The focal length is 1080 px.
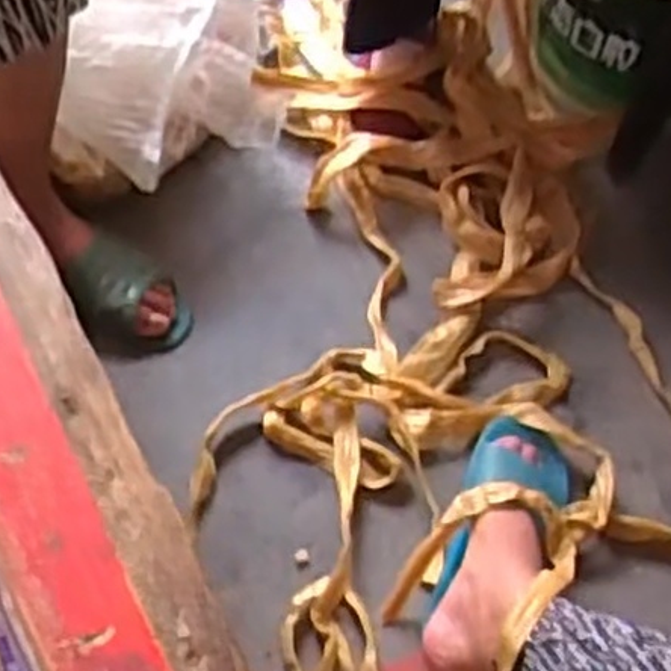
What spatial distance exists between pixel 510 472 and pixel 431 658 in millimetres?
176

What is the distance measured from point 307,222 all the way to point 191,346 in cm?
18.4

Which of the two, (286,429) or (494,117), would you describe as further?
(494,117)

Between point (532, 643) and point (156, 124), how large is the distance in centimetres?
55.9

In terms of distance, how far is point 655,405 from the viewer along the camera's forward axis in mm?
990

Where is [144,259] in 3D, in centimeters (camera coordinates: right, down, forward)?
(-18.5, -7.2, 104.8)

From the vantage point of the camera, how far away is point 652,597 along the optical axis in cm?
89.8

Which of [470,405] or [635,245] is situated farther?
[635,245]

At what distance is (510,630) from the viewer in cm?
74.1

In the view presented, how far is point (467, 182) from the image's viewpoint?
3.568 ft

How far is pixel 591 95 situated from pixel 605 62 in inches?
1.59

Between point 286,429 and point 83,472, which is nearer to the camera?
point 83,472

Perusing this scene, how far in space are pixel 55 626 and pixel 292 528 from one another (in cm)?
50.9

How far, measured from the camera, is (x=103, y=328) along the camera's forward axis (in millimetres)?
997

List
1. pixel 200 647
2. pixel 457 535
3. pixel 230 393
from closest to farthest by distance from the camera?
pixel 200 647 < pixel 457 535 < pixel 230 393

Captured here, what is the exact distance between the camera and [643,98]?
1.085m

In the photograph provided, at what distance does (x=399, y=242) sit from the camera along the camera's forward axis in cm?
108.9

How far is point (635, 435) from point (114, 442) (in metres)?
0.619

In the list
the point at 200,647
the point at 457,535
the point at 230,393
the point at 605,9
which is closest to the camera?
the point at 200,647

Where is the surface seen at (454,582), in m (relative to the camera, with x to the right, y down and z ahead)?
(0.092, 0.192, 0.831)

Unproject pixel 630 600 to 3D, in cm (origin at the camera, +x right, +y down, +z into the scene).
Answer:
(24.4, 22.0, 89.3)

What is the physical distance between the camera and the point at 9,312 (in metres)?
0.503

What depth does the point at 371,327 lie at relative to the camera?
1.021m
